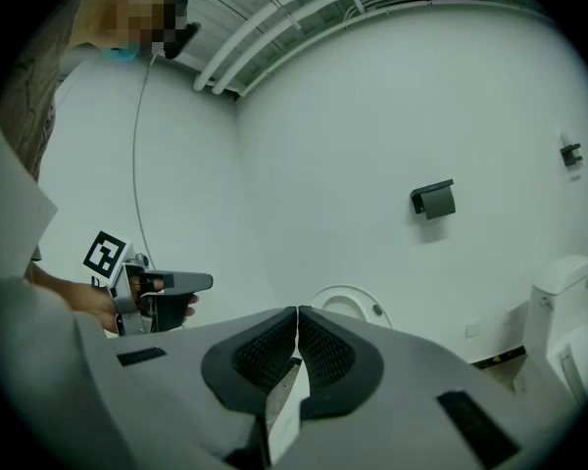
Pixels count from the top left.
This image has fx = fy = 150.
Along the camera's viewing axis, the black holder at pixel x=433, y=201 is 45 cm out.
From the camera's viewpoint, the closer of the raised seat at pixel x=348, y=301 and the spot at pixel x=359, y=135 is the raised seat at pixel x=348, y=301.
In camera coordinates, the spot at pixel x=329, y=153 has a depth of 78 cm.
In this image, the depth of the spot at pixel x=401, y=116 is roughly 53 cm.
